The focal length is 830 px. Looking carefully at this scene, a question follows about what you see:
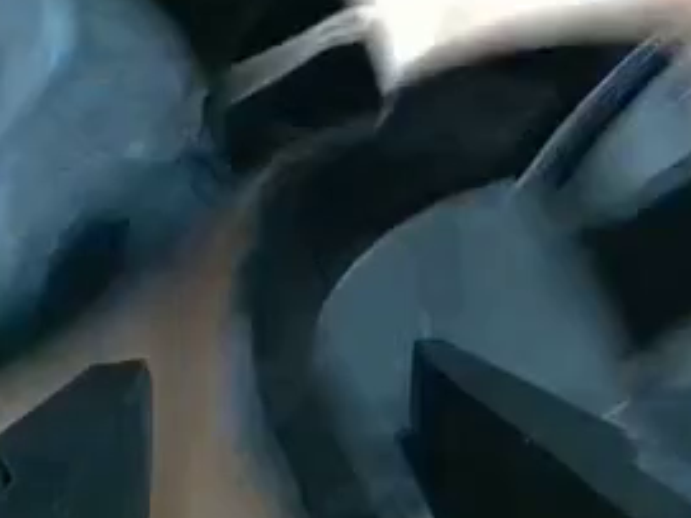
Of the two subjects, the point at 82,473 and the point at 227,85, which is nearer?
the point at 82,473

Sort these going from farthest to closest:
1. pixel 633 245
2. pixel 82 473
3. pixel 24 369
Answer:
pixel 633 245 → pixel 24 369 → pixel 82 473

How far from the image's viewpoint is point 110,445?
77 millimetres

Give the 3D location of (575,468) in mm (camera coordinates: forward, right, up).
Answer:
(74, 19, -17)

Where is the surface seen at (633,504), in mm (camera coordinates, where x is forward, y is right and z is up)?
(69, 22, -19)

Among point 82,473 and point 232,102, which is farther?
point 232,102

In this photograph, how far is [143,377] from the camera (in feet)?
0.310

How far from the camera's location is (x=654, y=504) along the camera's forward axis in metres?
0.069

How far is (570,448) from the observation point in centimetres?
7.8

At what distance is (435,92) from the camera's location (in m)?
0.135

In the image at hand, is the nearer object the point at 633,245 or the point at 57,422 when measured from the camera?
the point at 57,422

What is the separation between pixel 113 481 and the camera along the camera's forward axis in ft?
0.259

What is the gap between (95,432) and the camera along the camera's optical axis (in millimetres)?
76

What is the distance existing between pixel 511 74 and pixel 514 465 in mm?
76

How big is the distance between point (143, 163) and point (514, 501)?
0.259ft

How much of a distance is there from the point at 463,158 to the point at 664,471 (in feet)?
0.238

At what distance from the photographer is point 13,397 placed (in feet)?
0.406

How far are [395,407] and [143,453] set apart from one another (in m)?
0.047

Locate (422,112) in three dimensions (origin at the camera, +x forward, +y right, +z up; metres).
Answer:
(0.135, 0.012, 0.024)

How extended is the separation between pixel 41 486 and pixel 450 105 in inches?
3.66

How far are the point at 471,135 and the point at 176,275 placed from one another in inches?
2.10

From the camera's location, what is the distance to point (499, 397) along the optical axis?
9.1 centimetres

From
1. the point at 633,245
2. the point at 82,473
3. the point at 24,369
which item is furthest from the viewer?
the point at 633,245
